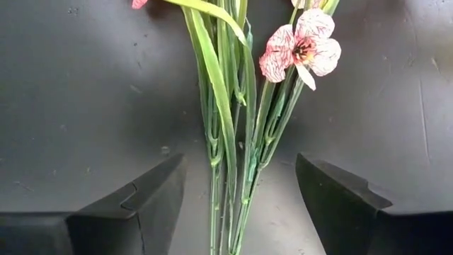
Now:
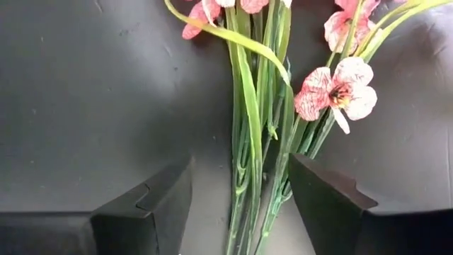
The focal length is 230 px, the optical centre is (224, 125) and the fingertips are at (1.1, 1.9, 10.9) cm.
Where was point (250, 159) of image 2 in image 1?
[221, 129]
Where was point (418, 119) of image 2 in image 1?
[390, 71]
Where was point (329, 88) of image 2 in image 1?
[292, 45]
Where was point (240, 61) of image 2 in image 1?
[196, 26]
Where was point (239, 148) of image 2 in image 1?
[208, 118]
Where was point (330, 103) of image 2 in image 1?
[294, 60]
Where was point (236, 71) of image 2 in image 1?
[195, 39]
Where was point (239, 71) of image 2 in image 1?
[197, 37]
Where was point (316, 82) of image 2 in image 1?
[278, 41]
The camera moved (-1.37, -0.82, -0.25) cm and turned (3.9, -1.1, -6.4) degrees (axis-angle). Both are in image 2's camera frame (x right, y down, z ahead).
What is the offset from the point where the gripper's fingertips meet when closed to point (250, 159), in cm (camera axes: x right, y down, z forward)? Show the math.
In image 1: (221, 129)
Lens distortion: small
With the camera's turn undone = (221, 129) rotated by (-3.9, 1.1, 6.4) degrees = (224, 145)
Disparity in x = 224 - 250 = -26 px
Pixels from centre = 224 - 224 = 0 px
Depth = (focal length * move right - pixels from centre * move ahead) / disparity = (230 * (-1.37) - 0 * (-0.25)) / (-26) = (-315.1 - 0) / (-26) = -315.1 / (-26) = 12.1 cm
Right of the camera = (x - centre x) * depth / focal length = (250 - 224) * 12.1 / 230 = 1.4 cm
Down from the camera = (y - centre y) * depth / focal length = (159 - 125) * 12.1 / 230 = 1.8 cm
Offset = (right, down, depth) - fingertips = (1.4, 1.8, 12.1) - (1.1, 1.9, 10.9) = (0.3, -0.1, 1.2) cm
Between the fingers? maybe
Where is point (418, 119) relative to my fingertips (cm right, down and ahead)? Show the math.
In image 1: (390, 71)
Lens distortion: small
With the camera's turn undone = (390, 71) rotated by (-3.9, 1.1, 6.4) degrees = (399, 106)
Disparity in x = 399 - 418 = -19 px
Pixels from centre = 399 - 224 = 175 px
Depth = (focal length * move right - pixels from centre * move ahead) / disparity = (230 * (-1.37) - 175 * (-0.25)) / (-19) = (-315.1 - (-43.75)) / (-19) = -271.35 / (-19) = 14.3 cm
Right of the camera = (x - centre x) * depth / focal length = (418 - 224) * 14.3 / 230 = 12.1 cm
Down from the camera = (y - centre y) * depth / focal length = (119 - 125) * 14.3 / 230 = -0.4 cm
Offset = (right, down, depth) - fingertips = (12.1, -0.4, 14.3) - (1.1, 1.9, 10.9) = (11.0, -2.3, 3.4) cm
Between the fingers? no
